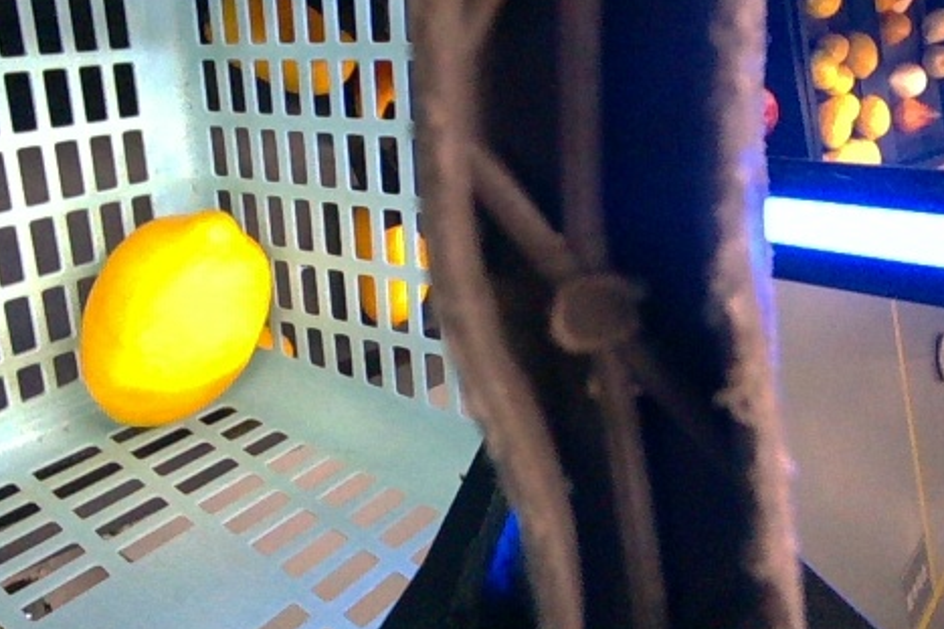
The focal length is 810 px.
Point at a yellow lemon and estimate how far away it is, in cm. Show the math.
Pixel: (176, 316)
Opposite edges: (92, 397), (251, 238)
Apparent size = √((251 - 92)² + (397 - 238)²) = 225 px
Real size ≈ 8.1 cm
Distance = focal length · real size / apparent size = 810 · 8.1 / 225 = 29.2 cm
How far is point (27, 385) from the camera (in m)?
0.297
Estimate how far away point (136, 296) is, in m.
0.291
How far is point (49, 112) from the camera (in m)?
0.296
